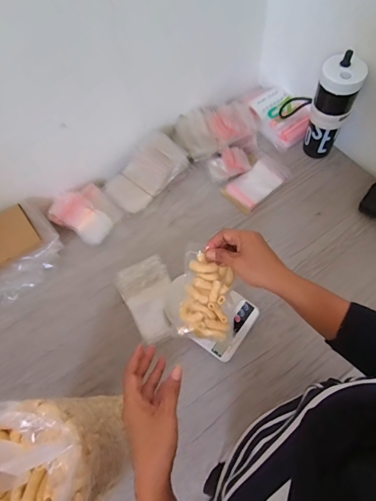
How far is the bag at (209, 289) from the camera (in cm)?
52.3
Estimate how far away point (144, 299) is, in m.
0.717
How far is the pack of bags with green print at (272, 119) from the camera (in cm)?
89.1
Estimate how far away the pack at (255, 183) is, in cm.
84.0
